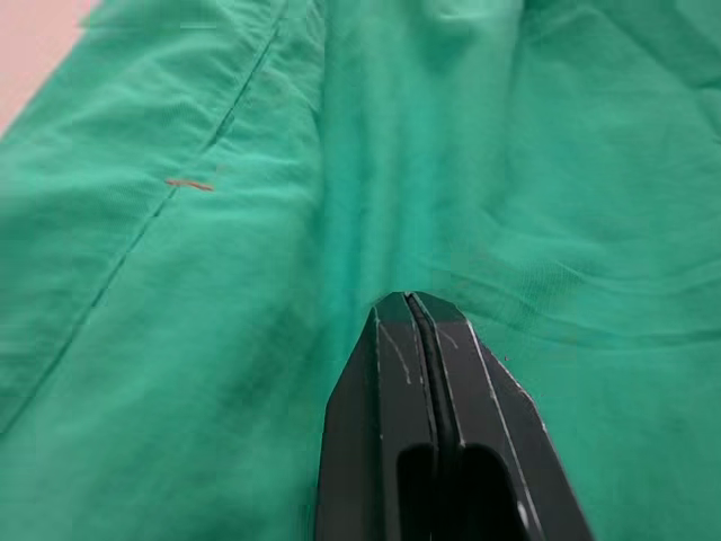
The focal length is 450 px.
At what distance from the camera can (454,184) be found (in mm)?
112

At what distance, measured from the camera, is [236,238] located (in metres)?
0.090

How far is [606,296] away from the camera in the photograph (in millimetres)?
102

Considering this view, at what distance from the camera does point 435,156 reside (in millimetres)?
116

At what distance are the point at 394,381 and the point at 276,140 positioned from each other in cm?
7.5

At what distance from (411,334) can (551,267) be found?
1.98 inches

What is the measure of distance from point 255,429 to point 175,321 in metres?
0.023

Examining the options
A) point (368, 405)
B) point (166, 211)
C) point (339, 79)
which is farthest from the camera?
point (339, 79)

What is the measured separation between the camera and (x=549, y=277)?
103 mm

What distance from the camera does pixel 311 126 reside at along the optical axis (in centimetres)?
11.9

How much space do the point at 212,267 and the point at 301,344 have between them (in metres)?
0.023

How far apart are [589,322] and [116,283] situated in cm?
9.8

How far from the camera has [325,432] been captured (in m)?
0.062

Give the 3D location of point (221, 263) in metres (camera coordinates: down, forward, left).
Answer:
(-0.001, 0.086, 0.027)

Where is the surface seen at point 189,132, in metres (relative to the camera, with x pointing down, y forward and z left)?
(-0.033, 0.107, 0.041)

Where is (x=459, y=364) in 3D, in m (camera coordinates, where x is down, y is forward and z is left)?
(0.014, 0.067, -0.015)

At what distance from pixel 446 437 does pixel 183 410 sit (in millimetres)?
42

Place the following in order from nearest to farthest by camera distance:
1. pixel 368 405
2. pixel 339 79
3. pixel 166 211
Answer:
pixel 368 405
pixel 166 211
pixel 339 79

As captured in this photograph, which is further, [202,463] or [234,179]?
[234,179]

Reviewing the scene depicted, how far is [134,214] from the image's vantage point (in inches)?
3.58

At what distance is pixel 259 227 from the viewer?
3.68 inches

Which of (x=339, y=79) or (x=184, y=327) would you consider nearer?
(x=184, y=327)

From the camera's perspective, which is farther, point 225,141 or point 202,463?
point 225,141
